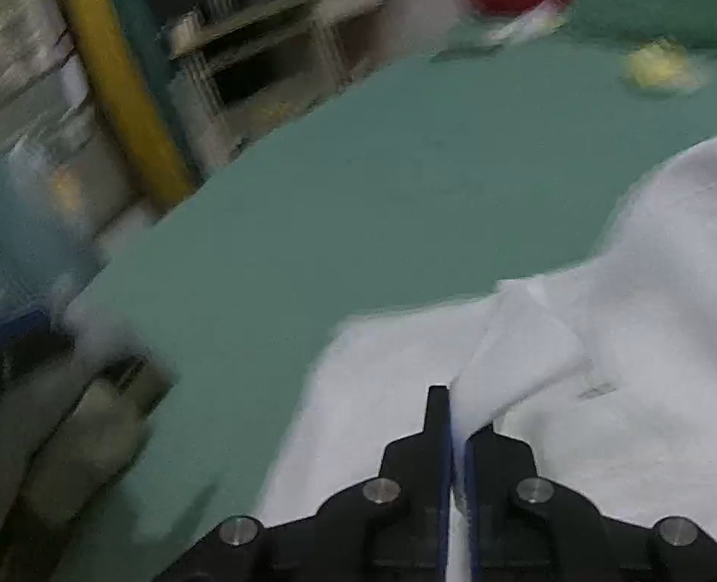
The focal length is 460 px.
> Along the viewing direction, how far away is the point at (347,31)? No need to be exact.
175 centimeters.
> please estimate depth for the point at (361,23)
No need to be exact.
169 centimeters.
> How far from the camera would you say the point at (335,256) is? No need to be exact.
40 centimeters.
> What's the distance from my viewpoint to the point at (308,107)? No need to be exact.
182 centimeters.
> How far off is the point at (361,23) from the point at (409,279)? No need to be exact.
175 centimeters.
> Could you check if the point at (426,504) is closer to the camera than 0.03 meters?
No.
